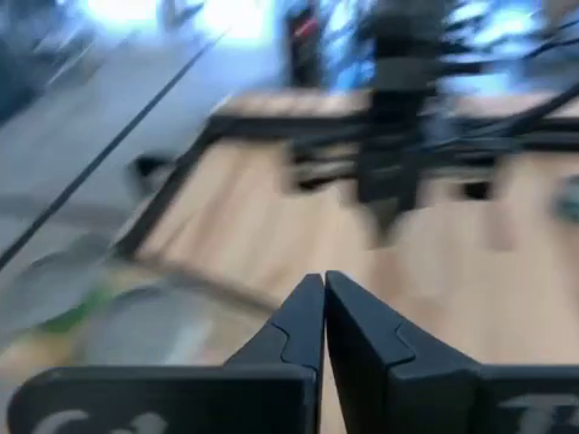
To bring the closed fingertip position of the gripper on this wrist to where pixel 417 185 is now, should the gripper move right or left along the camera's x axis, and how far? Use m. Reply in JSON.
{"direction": "right", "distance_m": 0.093}

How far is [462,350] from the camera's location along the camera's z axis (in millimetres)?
388

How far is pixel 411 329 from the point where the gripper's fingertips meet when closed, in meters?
0.04

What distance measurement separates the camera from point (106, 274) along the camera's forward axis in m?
0.25

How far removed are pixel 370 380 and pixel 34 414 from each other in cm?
4.8

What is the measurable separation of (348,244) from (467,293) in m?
0.15

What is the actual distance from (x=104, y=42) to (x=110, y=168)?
2.16 m

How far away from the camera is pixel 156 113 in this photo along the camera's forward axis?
8.383ft

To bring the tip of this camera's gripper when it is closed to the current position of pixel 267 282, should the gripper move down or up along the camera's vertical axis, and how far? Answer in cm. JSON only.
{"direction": "down", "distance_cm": 6.0}

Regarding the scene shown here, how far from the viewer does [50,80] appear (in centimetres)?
322.3

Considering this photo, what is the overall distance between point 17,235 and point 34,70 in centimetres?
192.9

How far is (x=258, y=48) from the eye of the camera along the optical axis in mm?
3094

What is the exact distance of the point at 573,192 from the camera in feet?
1.60

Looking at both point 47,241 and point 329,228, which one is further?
point 47,241

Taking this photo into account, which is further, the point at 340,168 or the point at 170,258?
the point at 170,258

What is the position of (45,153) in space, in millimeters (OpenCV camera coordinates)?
(-1527, -395, 2411)

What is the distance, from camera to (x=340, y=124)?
67.8 centimetres

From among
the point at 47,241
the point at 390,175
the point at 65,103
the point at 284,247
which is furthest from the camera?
the point at 65,103

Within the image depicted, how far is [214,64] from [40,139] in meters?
1.33

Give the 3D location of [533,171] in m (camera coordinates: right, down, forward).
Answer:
(0.349, -0.064, 0.558)

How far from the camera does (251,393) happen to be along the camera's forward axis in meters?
0.04

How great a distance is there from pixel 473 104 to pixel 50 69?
3.66 metres

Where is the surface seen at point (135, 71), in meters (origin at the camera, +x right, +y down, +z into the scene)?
(-1.240, -1.170, 3.132)

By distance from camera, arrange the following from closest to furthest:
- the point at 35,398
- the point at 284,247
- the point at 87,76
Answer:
1. the point at 35,398
2. the point at 284,247
3. the point at 87,76

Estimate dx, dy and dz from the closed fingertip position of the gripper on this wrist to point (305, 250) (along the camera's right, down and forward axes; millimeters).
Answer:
(12, 23, 399)

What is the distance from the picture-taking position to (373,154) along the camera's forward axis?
0.32 metres
